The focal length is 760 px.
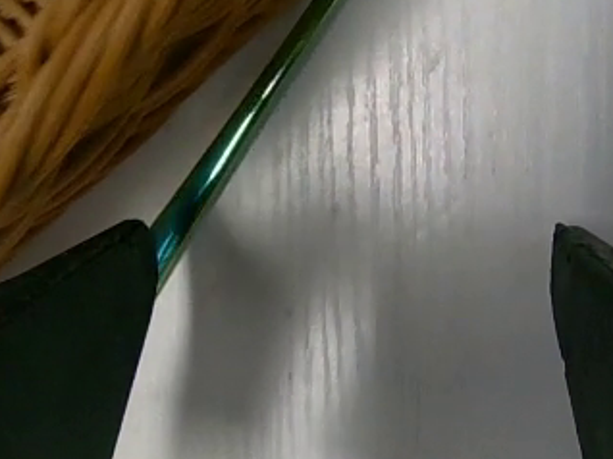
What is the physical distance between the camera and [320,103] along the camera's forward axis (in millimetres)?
160

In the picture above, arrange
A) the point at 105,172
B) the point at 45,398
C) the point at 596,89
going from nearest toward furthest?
the point at 45,398
the point at 596,89
the point at 105,172

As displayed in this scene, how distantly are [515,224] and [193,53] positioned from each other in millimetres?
73

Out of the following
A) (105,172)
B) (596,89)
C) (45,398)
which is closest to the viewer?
(45,398)

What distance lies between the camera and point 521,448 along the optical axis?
0.513 feet

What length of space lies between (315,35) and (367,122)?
2.1 cm

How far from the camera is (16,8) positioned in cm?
17.0

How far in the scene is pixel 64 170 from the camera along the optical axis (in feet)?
0.484

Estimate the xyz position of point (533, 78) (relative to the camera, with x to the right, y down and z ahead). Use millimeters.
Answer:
(46, -31, 149)

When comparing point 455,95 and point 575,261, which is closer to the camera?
point 575,261

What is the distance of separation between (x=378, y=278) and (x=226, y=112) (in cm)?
4.9

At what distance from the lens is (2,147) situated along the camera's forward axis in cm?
11.5

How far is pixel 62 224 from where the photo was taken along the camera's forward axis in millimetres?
177

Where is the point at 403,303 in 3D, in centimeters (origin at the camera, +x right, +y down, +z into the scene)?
(2.1, 1.5, 16.0)

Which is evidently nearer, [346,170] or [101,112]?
[101,112]

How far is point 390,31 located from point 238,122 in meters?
0.038

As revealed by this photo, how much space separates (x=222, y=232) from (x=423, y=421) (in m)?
0.059

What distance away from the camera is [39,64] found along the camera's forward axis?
11.3cm

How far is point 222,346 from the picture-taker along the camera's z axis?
17.1 centimetres

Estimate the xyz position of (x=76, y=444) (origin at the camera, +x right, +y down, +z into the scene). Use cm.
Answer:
(-3.4, 3.2, 12.0)

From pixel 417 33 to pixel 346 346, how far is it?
0.068m

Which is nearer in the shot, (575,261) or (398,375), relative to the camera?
(575,261)

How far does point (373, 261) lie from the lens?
161 mm
